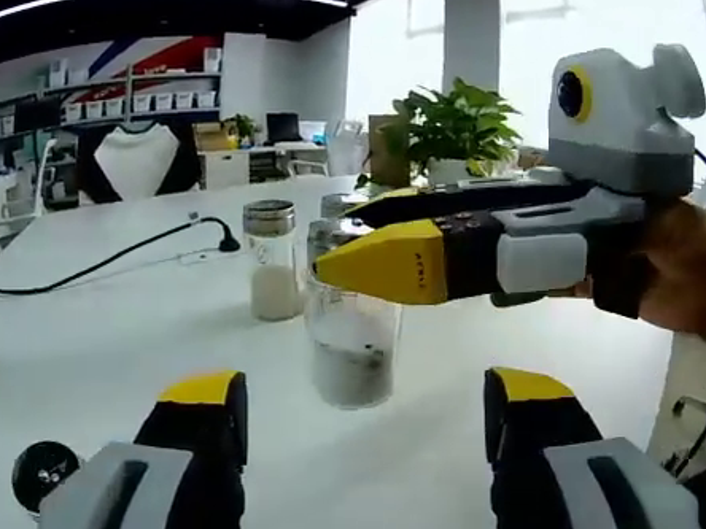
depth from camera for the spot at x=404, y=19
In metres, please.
2.853 m
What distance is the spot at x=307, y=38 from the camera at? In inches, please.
175.4 in
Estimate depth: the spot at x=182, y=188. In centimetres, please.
102.6 cm
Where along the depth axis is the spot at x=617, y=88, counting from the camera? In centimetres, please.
8.6 cm
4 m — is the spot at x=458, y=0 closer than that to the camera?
yes
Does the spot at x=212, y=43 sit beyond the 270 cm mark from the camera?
yes
